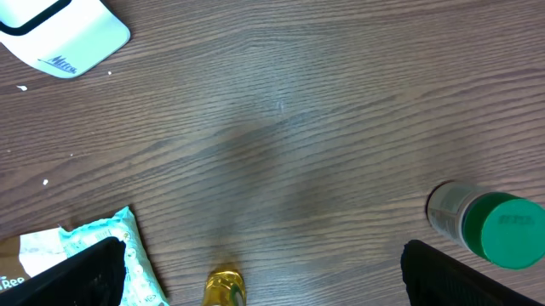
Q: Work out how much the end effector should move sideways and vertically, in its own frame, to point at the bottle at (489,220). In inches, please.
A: It's 7.6 in right and 3.4 in down.
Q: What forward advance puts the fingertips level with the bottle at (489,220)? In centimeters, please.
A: Still 12.5 cm.
